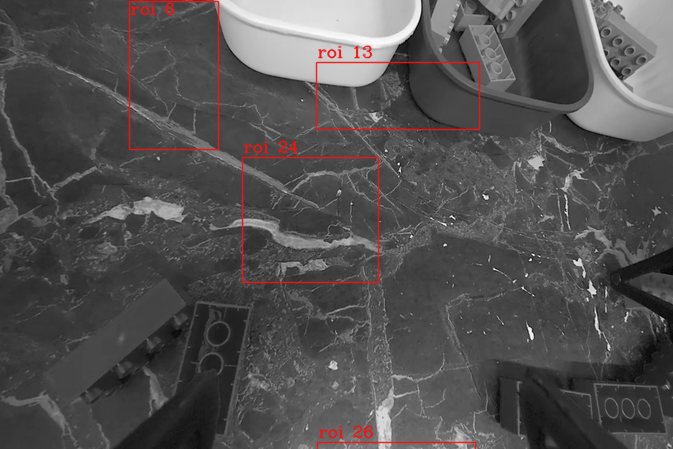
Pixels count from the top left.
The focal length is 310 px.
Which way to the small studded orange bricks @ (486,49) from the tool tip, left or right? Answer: right
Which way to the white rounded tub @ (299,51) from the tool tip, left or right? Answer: left
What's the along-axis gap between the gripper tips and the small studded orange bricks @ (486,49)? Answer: 0.289 m
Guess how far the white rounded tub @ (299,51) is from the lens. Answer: 0.234 m
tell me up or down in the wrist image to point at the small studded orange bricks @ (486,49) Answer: up
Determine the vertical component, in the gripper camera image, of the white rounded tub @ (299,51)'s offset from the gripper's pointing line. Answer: up: 0.083 m
